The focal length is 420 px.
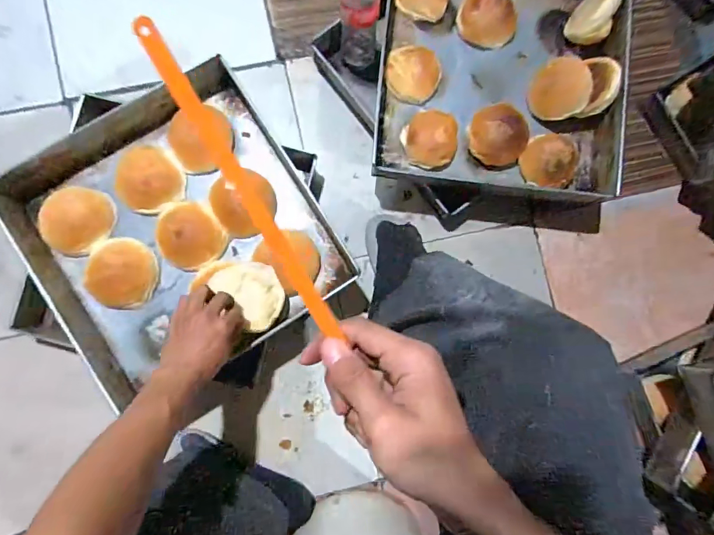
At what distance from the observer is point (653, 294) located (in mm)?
971

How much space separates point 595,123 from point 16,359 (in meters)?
1.139

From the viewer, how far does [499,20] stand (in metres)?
0.747

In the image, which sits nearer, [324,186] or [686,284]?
[324,186]

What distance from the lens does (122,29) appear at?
845 millimetres

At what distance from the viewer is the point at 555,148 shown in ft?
2.332

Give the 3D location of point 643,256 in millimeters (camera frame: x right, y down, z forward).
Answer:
(635, -26, 941)

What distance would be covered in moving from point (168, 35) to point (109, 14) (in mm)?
112

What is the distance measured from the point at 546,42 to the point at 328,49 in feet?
1.368

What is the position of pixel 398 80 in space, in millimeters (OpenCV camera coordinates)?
(73, -330, 740)

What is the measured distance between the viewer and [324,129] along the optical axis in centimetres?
81.3

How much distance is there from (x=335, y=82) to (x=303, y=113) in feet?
0.288

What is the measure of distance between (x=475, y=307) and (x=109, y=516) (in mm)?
367

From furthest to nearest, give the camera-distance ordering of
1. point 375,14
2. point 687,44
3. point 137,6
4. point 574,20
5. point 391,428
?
point 687,44 > point 137,6 > point 574,20 > point 375,14 > point 391,428

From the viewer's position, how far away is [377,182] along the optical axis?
80.5cm

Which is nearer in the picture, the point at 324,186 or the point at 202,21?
the point at 324,186

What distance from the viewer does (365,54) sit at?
30.61 inches

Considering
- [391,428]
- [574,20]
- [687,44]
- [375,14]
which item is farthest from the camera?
[687,44]

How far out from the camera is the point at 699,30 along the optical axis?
3.050 ft

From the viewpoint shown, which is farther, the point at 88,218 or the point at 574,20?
the point at 574,20

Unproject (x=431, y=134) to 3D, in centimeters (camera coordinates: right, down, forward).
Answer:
(12.6, -22.7, 71.5)

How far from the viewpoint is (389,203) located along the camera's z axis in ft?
2.674

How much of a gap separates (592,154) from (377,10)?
46.1 cm
